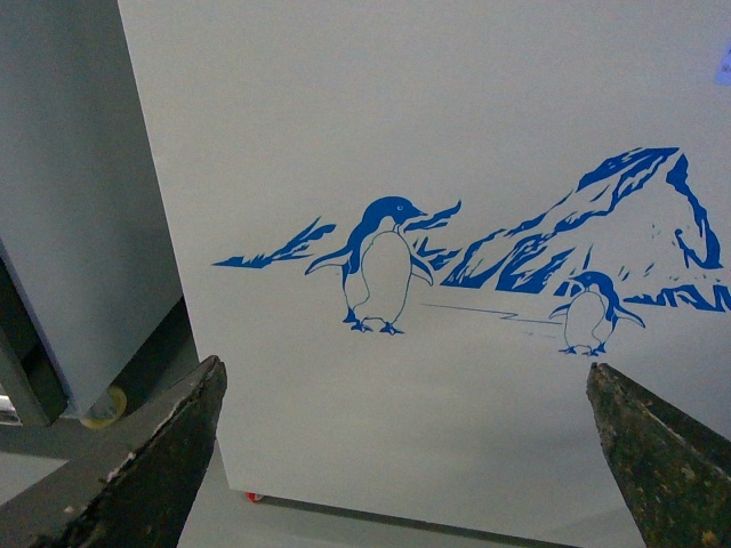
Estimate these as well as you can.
What's the z-distance of the spot at pixel (355, 91) from the camera? [mm]
304 mm
Is the spot at pixel (377, 370) more distant from the camera than 1000 mm?
No
I'm trying to figure out if the spot at pixel (176, 51) or the spot at pixel (618, 381) is closer to the camera. Which?
The spot at pixel (618, 381)
Where along the depth axis is the spot at pixel (684, 18), counting from the camera? [mm]
256 mm
How far do you reckon the spot at pixel (684, 18) is from the spot at pixel (176, 51)? [mm]
314 mm
how far away is the spot at pixel (474, 282) from the camera in this shot
[mm]
363 mm
Is it more than 500 mm from the camera to the spot at pixel (465, 198)?
No
